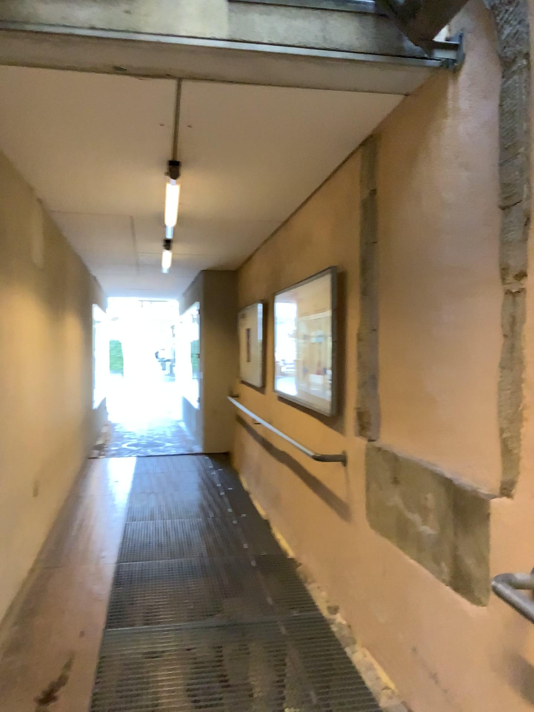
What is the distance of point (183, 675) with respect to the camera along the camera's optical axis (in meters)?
2.72

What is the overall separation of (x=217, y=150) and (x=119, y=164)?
0.61 metres

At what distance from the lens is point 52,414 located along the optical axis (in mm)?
4715

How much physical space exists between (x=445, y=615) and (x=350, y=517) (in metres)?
1.12

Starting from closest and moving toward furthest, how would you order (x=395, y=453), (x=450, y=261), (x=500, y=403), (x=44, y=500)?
1. (x=500, y=403)
2. (x=450, y=261)
3. (x=395, y=453)
4. (x=44, y=500)

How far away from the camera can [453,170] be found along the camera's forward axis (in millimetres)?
2244

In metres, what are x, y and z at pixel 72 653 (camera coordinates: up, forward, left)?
(-1.46, 2.90, 0.95)

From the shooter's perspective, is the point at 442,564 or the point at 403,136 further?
the point at 403,136

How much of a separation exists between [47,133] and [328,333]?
6.18 ft

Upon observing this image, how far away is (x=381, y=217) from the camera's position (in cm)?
299

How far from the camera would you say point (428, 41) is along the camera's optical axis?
2.20 m

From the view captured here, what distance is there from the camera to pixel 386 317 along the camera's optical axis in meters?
2.93

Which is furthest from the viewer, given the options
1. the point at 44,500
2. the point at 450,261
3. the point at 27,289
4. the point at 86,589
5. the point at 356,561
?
the point at 44,500

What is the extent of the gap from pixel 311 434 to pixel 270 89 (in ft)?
7.51

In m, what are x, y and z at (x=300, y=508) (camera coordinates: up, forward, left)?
(-1.10, 4.22, -0.23)

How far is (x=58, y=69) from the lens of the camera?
2229 mm

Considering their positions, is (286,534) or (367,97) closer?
(367,97)

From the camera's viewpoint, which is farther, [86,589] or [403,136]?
[86,589]

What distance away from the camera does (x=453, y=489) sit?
7.08 ft

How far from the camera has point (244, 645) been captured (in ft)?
9.77

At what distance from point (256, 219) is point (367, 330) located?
2.10 metres

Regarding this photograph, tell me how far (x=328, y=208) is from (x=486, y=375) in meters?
2.09

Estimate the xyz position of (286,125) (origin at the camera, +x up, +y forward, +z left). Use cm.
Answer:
(109, 284, -9)
